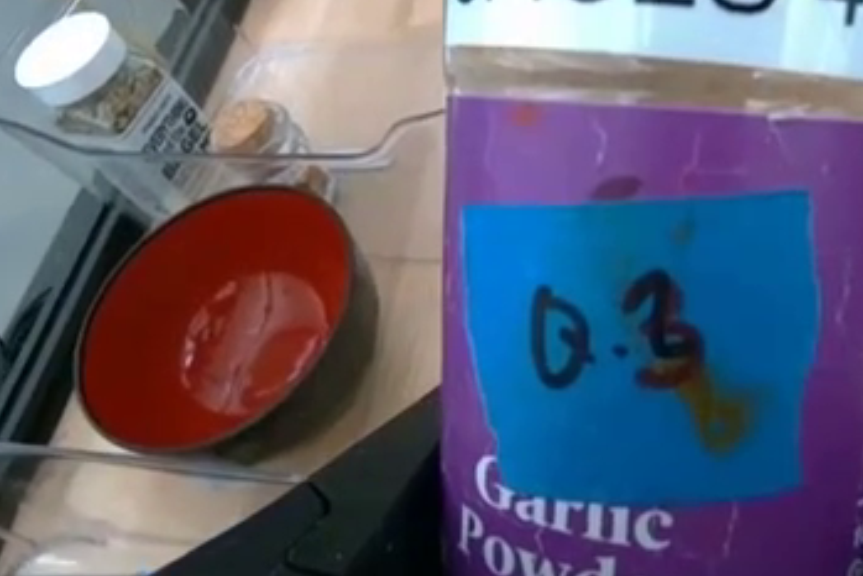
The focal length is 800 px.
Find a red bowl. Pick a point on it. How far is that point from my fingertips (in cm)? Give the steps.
Where the fingertips would meet: at (622, 402), depth: about 11.0 cm
Red bowl: at (231, 325), depth: about 32.8 cm
Ahead = object depth - fingertip depth = 32.8 - 11.0 = 21.8 cm
Right of the fingertips: about -14.0 cm
Down from the fingertips: about 0.6 cm
Total distance = sqrt(ahead^2 + right^2 + down^2) = sqrt(21.8^2 + (-14.0)^2 + 0.6^2) = 25.9 cm
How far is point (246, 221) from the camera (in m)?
0.325
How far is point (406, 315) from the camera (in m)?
0.351
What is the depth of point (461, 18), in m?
0.067
